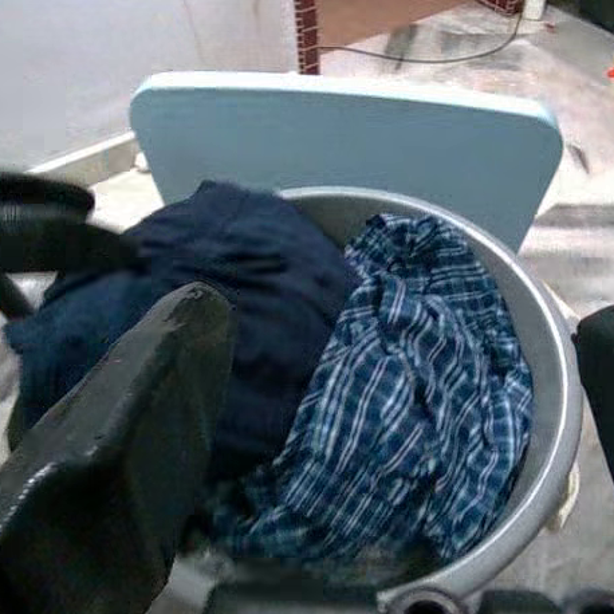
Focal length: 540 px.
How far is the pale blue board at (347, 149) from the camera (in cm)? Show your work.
Physical size ≈ 39.6 cm
Edges: (132, 120), (552, 178)
Apparent size = √((552 - 132)² + (178 - 120)²) = 424 px
Distance from the camera = focal length × physical size / apparent size = 540 × 39.6 / 424 = 50.4 cm
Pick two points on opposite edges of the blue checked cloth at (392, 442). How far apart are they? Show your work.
Physical size ≈ 24.8 cm
Edges: (334, 559), (481, 265)
Apparent size = √((481 - 334)² + (559 - 265)²) = 329 px
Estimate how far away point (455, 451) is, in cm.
37.1
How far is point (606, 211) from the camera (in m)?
1.303
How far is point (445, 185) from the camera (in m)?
0.511
